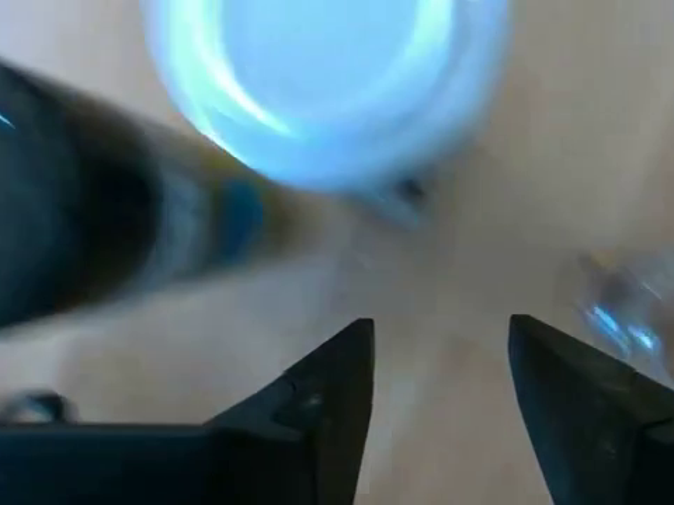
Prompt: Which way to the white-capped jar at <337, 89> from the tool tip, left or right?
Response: left

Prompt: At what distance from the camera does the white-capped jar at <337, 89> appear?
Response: 0.06 metres

